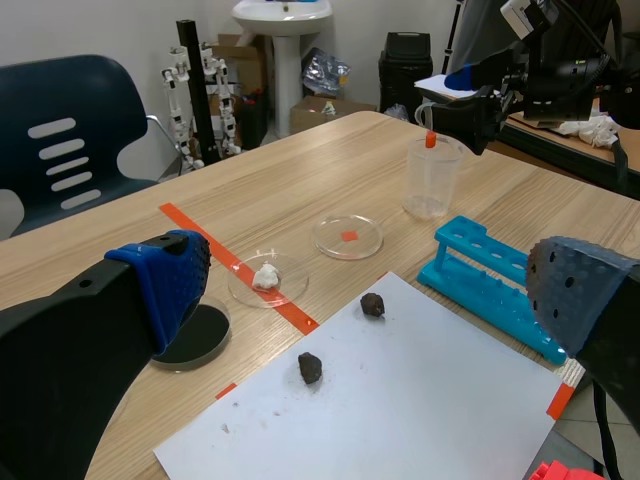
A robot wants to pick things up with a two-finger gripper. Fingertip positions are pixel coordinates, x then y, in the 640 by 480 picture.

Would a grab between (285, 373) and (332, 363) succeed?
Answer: Yes

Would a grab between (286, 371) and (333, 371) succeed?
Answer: Yes

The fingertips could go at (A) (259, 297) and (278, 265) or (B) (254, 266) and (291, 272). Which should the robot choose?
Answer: A

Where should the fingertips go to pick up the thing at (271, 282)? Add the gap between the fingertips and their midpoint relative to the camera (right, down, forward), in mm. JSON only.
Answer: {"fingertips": [[243, 282], [287, 278]], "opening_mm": 49, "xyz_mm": [-66, 38, 450]}

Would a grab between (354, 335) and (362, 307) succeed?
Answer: No

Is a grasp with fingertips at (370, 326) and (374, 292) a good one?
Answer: Yes

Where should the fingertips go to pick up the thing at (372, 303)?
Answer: [[367, 331], [376, 287]]

